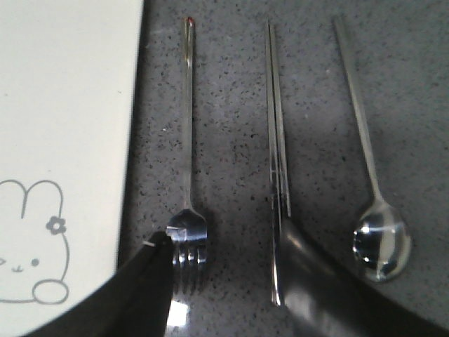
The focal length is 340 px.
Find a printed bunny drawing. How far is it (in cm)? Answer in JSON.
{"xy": [35, 253], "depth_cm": 20.9}
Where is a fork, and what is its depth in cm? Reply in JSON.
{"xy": [187, 227], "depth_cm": 20.7}
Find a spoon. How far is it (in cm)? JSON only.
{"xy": [382, 239], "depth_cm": 21.9}
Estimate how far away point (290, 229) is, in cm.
11.7
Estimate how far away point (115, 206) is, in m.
0.215
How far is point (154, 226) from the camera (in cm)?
21.7
